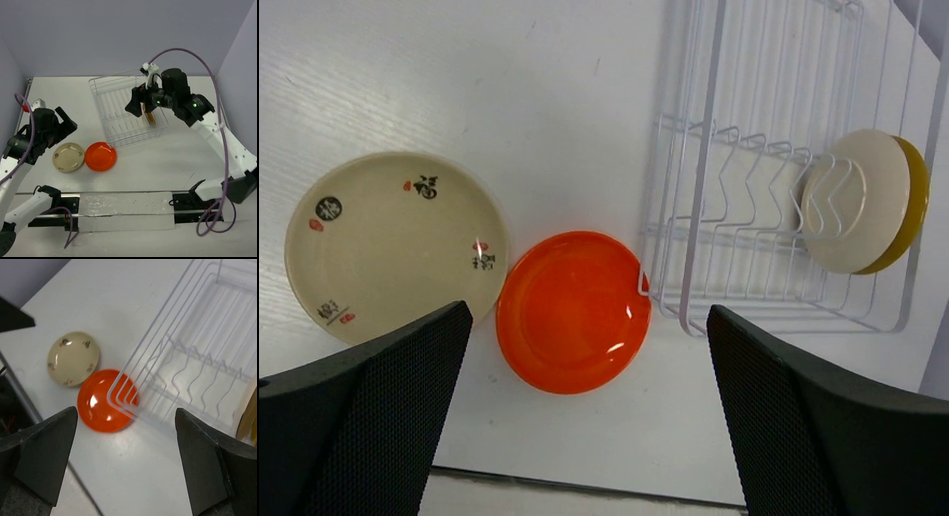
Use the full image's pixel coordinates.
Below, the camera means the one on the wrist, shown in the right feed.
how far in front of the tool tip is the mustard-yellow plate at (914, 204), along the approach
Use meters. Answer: 0.204 m
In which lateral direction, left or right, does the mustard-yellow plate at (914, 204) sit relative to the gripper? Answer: right
